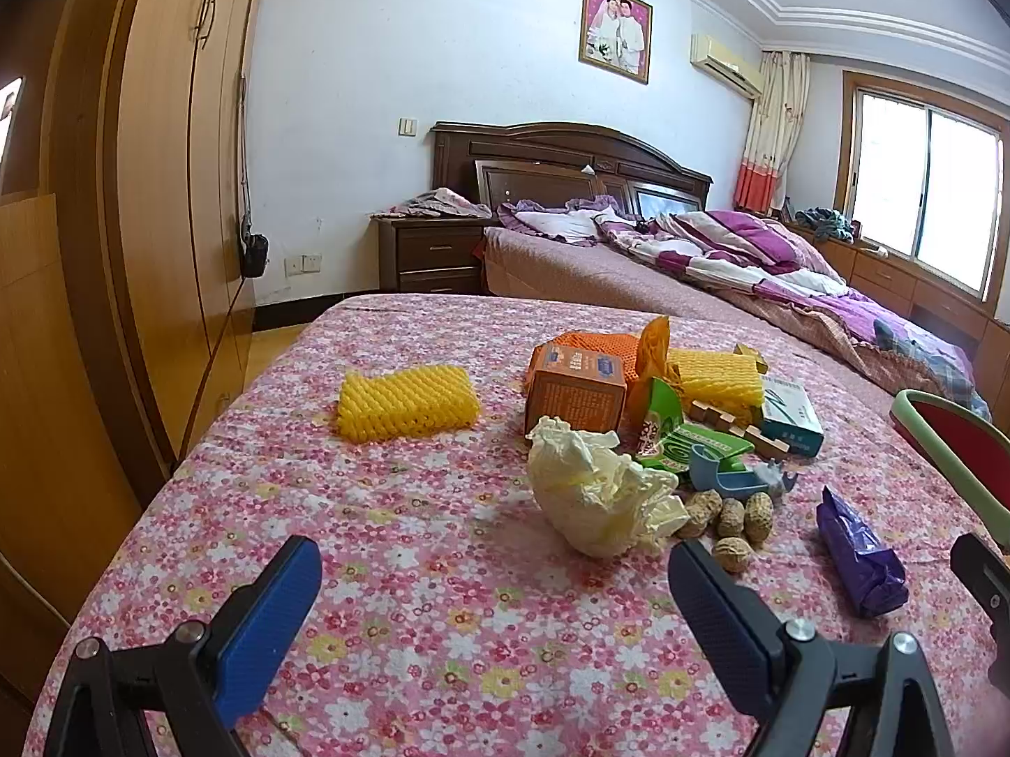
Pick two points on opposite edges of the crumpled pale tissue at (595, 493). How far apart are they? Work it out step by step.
Actual size ≈ 4.2 cm
Endpoints: (563, 539), (624, 454)
Size in the image = sqrt((624 - 563)^2 + (539 - 454)^2) = 105 px
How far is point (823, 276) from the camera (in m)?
1.499
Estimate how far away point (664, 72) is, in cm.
202.4
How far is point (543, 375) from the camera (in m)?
0.215
